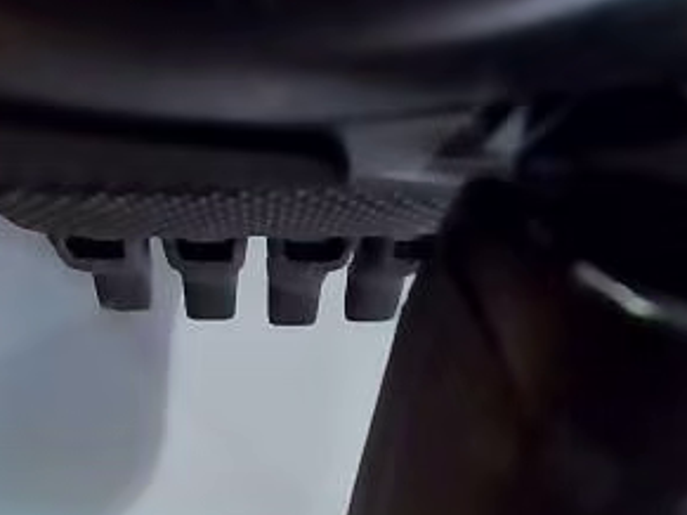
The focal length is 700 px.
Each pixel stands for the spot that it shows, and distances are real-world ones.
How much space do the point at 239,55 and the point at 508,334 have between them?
2.5 centimetres

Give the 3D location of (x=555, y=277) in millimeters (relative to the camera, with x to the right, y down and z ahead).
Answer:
(13, 2, 47)

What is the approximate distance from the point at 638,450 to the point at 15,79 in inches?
1.84

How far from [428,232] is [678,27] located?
0.029 meters

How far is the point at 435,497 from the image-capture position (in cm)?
5.1

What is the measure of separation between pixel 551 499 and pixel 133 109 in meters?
0.039

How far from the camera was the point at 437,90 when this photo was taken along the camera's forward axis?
0.166 ft

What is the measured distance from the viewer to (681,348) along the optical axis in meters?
0.043

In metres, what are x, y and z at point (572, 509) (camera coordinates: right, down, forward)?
(0.014, 0.016, 0.044)

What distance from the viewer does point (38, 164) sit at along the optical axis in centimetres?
6.3

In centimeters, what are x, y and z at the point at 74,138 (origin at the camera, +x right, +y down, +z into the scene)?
(-2.2, -1.0, 5.8)

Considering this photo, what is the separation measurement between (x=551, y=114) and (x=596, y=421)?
0.068 ft

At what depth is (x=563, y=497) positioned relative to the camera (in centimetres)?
4.5

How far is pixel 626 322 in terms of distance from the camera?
44 millimetres

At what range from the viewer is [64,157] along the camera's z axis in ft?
0.201

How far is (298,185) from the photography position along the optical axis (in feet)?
0.210

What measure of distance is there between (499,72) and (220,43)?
17mm

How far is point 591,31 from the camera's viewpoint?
4.8 cm
